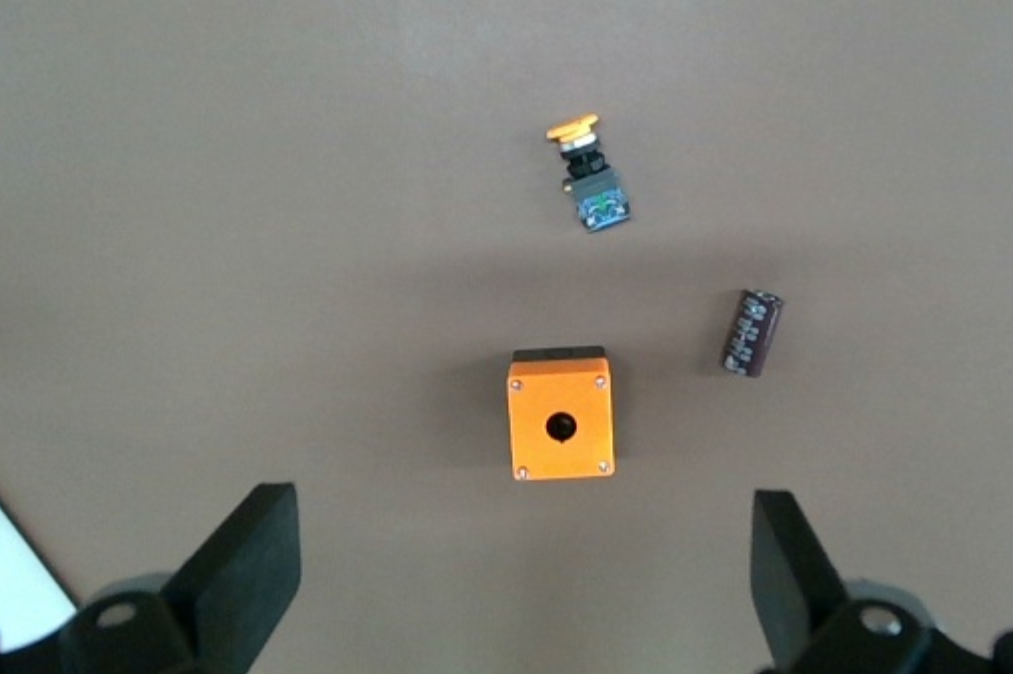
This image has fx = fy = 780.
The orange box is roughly 71 millimetres across.
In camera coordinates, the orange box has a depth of 540 millimetres.
